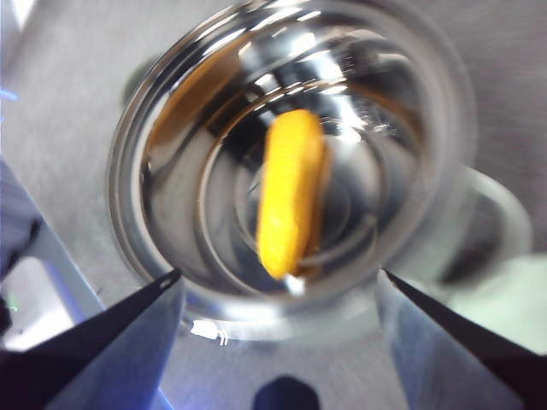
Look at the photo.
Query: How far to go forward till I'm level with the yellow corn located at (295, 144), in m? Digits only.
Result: 0.168
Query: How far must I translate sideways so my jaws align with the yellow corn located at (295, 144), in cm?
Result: right by 1.2
